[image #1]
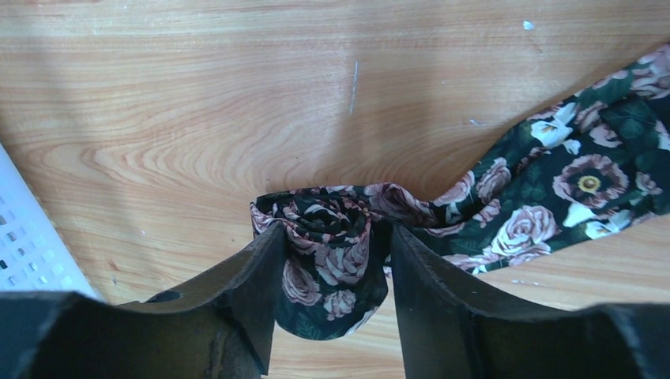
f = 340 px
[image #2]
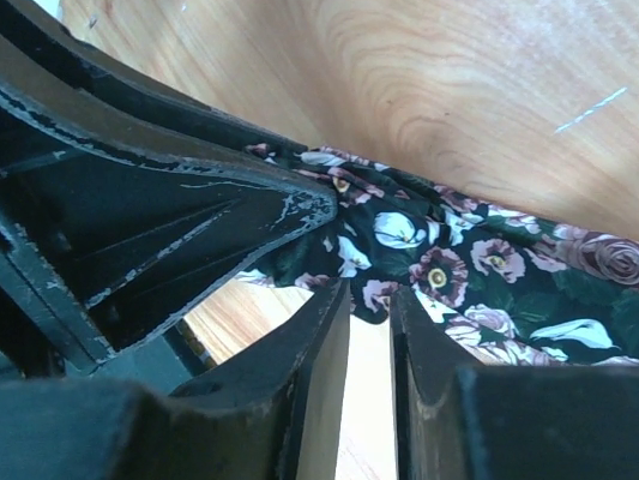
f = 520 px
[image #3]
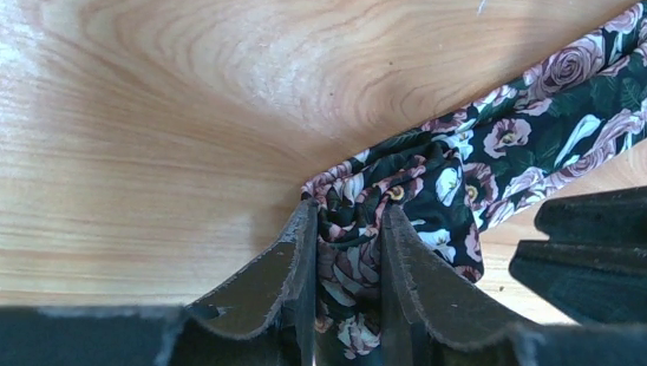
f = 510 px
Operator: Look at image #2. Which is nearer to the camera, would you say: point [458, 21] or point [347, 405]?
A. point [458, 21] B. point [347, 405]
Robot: A
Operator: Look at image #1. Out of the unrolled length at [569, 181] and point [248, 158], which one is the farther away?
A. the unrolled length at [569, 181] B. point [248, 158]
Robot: B
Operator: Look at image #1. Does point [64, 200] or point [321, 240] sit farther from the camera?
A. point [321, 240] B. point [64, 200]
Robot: B
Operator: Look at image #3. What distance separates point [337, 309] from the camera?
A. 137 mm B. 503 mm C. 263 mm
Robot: A
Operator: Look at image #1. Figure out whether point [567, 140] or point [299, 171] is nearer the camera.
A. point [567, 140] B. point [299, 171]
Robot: A
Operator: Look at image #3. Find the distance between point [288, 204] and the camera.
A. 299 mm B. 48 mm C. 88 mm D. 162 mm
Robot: D
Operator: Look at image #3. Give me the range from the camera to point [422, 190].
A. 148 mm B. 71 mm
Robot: A
